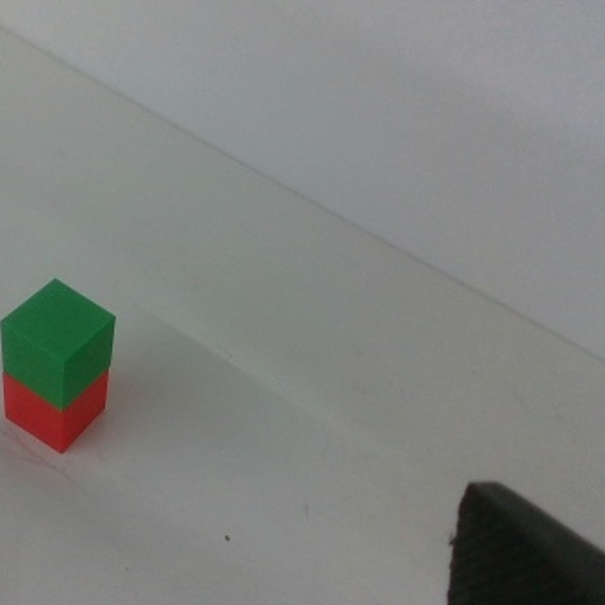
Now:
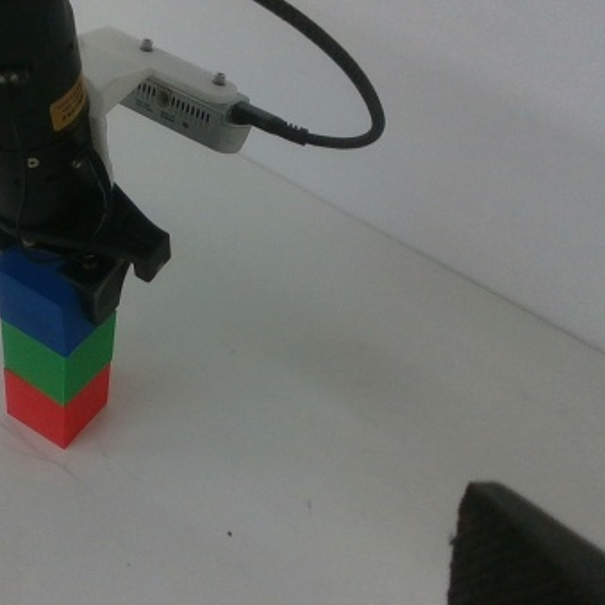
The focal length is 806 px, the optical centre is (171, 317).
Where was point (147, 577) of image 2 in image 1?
[144, 581]
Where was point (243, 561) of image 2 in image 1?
[240, 565]
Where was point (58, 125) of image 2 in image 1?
moved
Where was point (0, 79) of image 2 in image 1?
moved
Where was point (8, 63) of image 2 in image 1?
moved
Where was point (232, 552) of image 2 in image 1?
[230, 556]
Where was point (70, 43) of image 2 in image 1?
moved
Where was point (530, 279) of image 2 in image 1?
[526, 284]
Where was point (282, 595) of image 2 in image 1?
[280, 599]
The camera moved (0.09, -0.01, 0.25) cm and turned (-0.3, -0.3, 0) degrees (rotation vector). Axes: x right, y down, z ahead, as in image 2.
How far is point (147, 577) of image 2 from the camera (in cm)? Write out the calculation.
Match in image 1: (144, 581)
Lens distortion: small
With the camera's turn undone = (144, 581) rotated by (0.3, 0.3, 0) degrees = (148, 576)
Parallax in x = 148 − 147 = 1 px, too small to triangulate
Depth ≈ 48.9 cm
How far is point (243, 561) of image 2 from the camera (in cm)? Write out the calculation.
Match in image 1: (240, 565)
Lens distortion: small
With the camera's turn undone = (240, 565) rotated by (0.3, 0.3, 0) degrees = (244, 561)
Parallax in x = 244 − 243 = 1 px, too small to triangulate
Depth ≈ 50.5 cm
